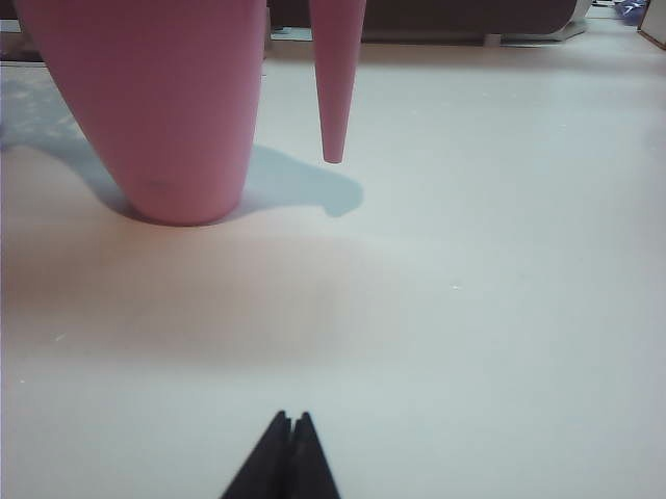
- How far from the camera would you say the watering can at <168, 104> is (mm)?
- The watering can at <168, 104> sits about 253 millimeters away.
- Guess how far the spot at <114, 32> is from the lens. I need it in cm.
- About 21.6 centimeters from the camera.
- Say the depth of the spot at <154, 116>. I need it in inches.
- Somewhere near 10.2 inches.
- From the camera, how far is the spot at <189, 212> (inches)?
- The depth is 13.2 inches.
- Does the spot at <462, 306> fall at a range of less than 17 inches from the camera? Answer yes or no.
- yes
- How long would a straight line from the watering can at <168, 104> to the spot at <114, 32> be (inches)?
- Just about 1.7 inches.
